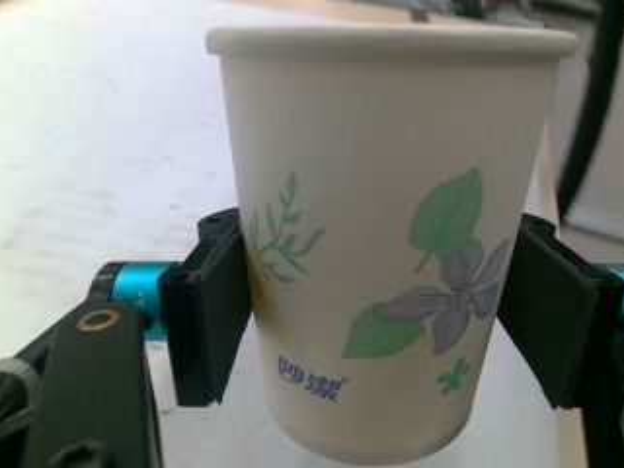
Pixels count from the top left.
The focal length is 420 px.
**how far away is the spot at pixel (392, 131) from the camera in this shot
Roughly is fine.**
6 cm

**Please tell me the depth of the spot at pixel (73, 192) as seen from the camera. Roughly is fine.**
24 cm

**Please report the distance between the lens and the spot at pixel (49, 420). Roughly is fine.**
5 cm

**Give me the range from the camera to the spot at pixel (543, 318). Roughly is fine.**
8 cm

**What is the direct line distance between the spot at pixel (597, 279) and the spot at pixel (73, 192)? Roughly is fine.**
25 cm

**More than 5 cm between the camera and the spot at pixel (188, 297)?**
yes

